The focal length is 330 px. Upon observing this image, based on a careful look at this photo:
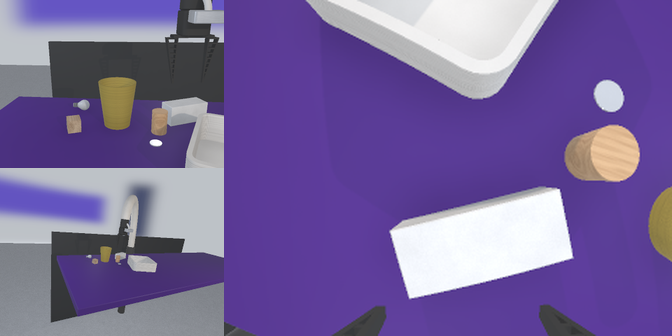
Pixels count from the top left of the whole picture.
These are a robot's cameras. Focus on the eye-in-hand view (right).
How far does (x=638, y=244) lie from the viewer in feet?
0.697

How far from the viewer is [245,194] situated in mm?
224

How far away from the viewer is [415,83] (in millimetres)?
221

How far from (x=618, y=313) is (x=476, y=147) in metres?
0.165

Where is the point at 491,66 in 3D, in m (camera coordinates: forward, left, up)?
(0.164, -0.022, 0.052)

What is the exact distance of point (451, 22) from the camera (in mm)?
219

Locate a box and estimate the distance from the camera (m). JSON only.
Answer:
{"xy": [482, 241], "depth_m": 0.173}

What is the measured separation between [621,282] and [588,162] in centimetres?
10.7

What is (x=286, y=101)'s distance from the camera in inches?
8.85

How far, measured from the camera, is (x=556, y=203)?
0.172 meters

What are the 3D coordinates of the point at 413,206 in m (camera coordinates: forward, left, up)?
(0.219, 0.023, -0.026)

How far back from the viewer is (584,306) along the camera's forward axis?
0.697ft

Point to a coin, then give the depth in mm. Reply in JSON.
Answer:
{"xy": [608, 95], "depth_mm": 214}

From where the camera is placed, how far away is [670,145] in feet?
0.700

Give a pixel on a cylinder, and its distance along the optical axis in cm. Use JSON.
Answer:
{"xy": [602, 154], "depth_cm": 16.9}
